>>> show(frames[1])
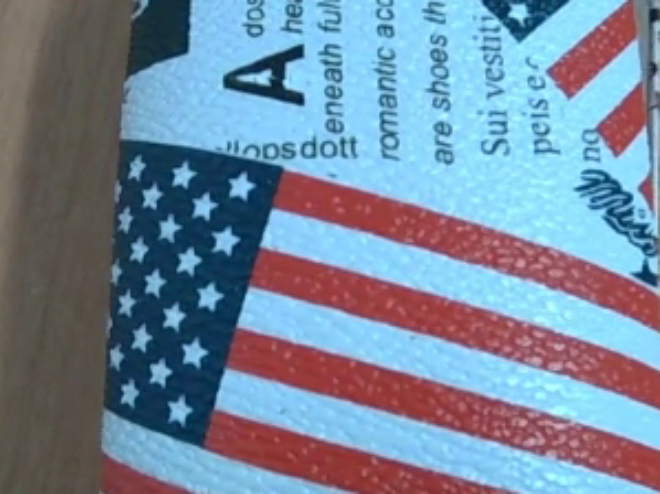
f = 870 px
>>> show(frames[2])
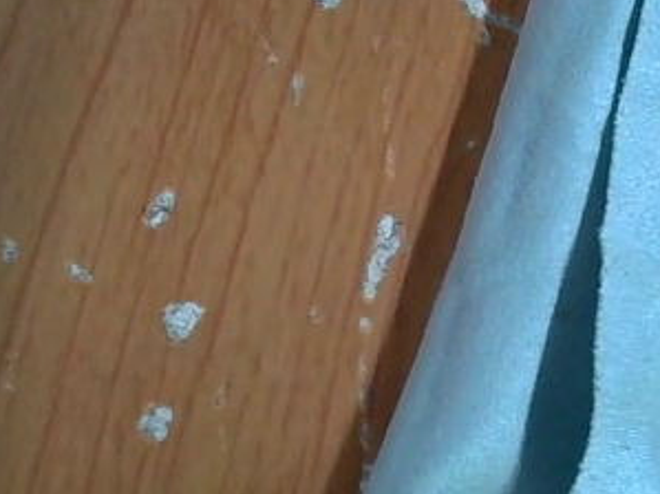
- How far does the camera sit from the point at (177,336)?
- 10.3 cm.
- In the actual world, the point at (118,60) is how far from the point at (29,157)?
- 1.6 cm.
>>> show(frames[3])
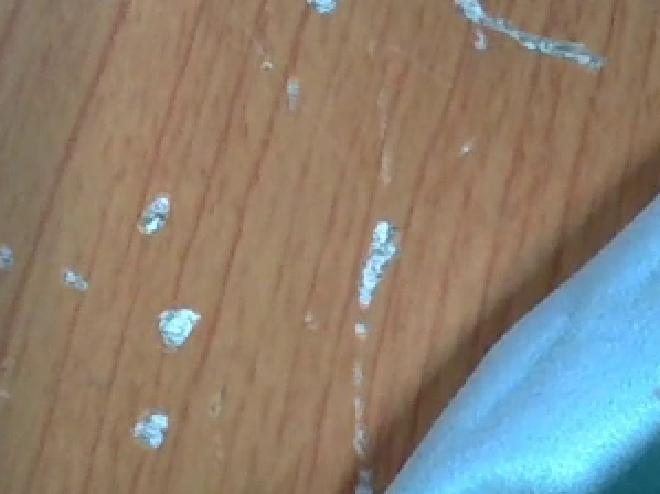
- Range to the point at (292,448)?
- 10.0 cm.
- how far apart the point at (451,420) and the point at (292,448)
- 2.0 cm.
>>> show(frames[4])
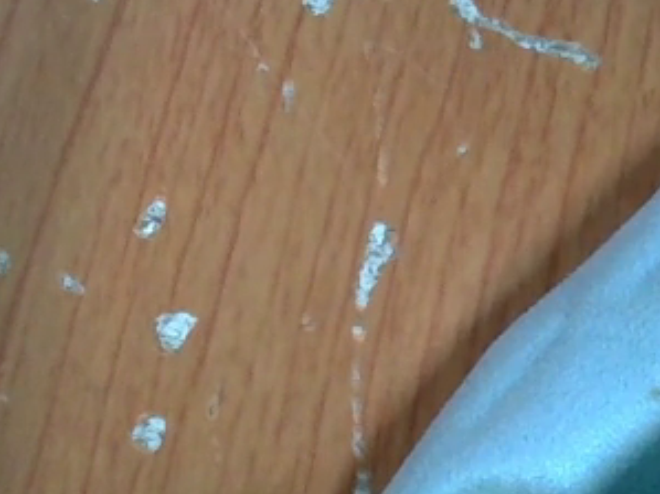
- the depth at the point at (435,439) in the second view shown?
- 9.2 cm.
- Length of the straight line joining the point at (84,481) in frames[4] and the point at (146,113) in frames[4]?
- 4.4 cm.
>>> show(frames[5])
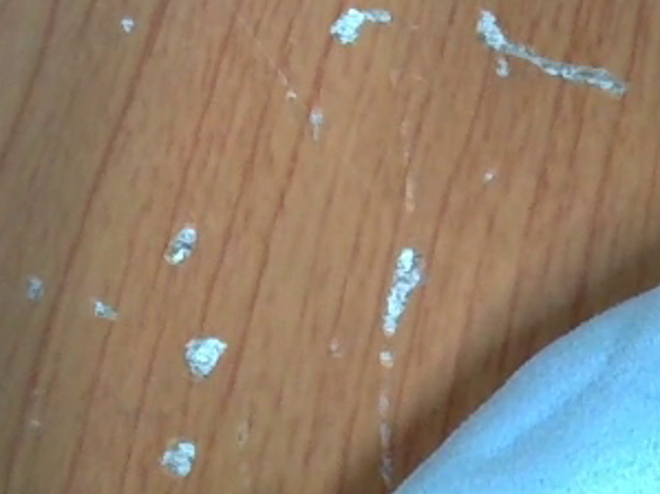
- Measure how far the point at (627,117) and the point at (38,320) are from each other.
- 7.7 cm.
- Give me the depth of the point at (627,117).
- 10.7 cm.
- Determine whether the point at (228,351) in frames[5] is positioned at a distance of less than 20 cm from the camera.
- Yes.
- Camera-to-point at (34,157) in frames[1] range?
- 13.0 cm.
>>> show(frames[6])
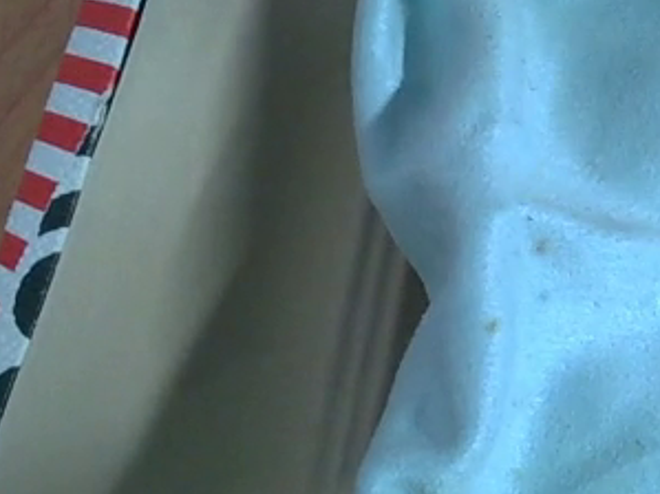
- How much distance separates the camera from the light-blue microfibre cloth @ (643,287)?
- 10.4 cm.
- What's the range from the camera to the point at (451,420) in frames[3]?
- 9.3 cm.
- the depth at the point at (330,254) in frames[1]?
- 8.2 cm.
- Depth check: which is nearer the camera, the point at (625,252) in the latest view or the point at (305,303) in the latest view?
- The point at (625,252) in the latest view.
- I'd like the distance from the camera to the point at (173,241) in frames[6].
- 11.8 cm.
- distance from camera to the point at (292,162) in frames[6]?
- 13.7 cm.
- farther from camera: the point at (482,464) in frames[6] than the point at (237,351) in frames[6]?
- No.
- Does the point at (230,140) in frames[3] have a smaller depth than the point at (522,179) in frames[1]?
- No.
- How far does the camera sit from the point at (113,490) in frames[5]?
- 10.1 cm.
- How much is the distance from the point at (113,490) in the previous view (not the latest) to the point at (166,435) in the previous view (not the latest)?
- 0.9 cm.
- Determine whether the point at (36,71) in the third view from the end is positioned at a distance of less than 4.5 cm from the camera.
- No.
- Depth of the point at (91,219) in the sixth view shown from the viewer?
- 10.4 cm.
